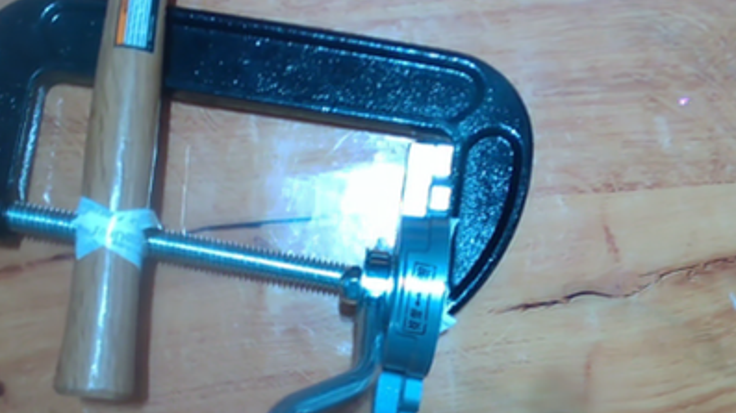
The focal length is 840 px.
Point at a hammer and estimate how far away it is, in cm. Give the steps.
Location: (95, 363)
Edge pixels: (83, 176), (151, 185)
Span in the image = √((151 − 83)² + (185 − 176)²) = 69 px
True span ≈ 3.2 cm
Depth = focal length × true span ÷ span in the image = 840 × 3.2 ÷ 69 = 39.0 cm
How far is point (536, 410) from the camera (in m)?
0.44
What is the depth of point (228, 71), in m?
0.44
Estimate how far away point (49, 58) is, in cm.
43.7
